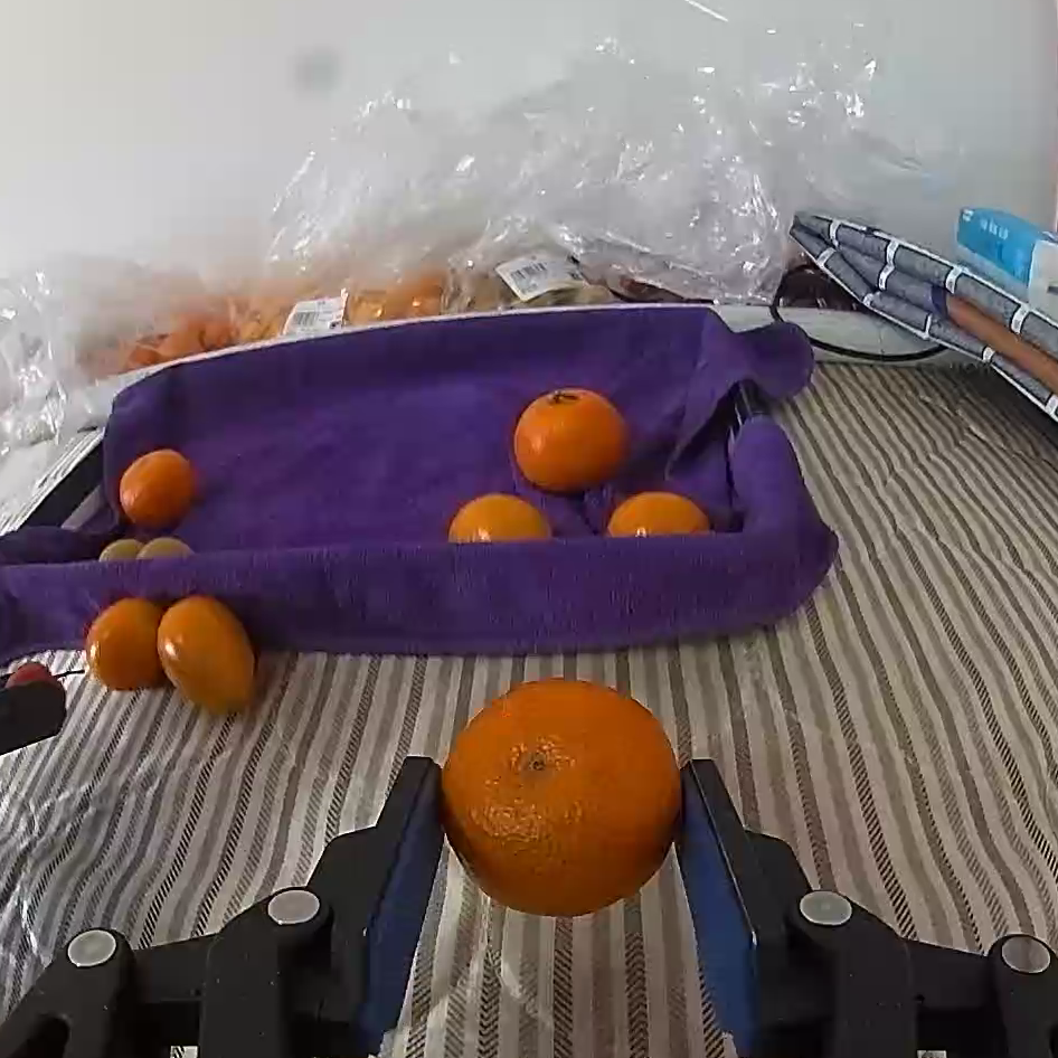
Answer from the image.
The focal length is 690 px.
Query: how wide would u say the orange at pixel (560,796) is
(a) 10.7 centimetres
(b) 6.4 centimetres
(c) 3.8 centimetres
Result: c
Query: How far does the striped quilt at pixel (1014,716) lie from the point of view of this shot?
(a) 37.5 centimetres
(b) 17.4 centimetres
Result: b
